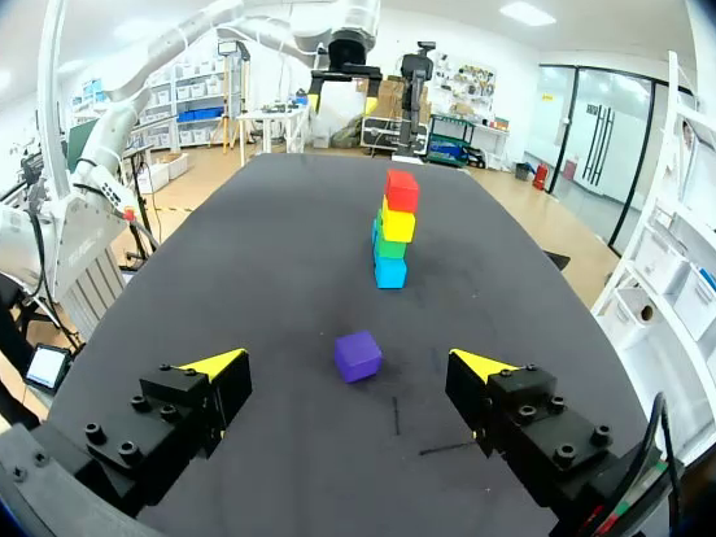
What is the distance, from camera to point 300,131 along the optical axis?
10.460 feet

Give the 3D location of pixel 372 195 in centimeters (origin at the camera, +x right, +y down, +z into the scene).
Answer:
(3.1, -15.4, 56.2)

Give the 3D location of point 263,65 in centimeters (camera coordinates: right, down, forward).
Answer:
(-152.1, -324.5, 332.4)

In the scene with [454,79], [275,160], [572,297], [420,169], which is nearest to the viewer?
[572,297]

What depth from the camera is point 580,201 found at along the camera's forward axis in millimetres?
3098

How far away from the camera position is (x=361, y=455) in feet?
0.56

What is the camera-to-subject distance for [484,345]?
0.27m

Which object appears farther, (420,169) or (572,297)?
(420,169)

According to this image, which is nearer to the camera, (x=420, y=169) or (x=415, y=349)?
(x=415, y=349)

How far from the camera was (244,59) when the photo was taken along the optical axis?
10.045 ft

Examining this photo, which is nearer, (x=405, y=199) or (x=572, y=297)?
(x=405, y=199)

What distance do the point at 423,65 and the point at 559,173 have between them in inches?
126.73

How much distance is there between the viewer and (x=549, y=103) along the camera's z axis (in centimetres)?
330.0

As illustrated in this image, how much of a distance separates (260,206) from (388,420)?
421 mm

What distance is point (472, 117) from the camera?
3.95m

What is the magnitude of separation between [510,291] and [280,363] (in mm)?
308

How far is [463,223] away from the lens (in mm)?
503

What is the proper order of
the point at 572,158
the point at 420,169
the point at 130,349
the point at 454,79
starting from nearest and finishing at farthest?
the point at 130,349, the point at 420,169, the point at 572,158, the point at 454,79

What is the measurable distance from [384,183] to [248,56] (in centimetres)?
432.5

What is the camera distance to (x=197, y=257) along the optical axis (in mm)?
339

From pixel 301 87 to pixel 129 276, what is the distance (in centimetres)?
395.7

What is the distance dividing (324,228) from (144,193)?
3113 mm

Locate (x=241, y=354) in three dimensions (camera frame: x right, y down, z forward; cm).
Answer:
(-4.7, 3.6, 10.1)
